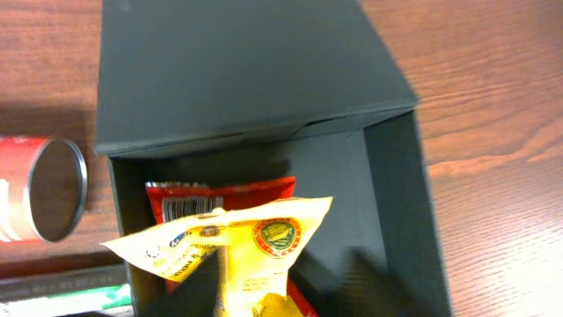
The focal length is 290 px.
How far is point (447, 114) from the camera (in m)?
0.290
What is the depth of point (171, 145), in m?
0.161
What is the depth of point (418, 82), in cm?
28.6
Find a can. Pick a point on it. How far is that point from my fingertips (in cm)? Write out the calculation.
Where the fingertips would meet: at (280, 260), depth ≈ 9.5 cm
Can: at (44, 176), depth ≈ 16.8 cm
Ahead = object depth − fingertip depth = 16.8 − 9.5 = 7.3 cm
Right of the fingertips ≈ -14.1 cm
Down from the fingertips ≈ -2.3 cm
Total distance = √(ahead² + right² + down²) = √(7.3² + (-14.1)² + (-2.3)²) = 16.0 cm
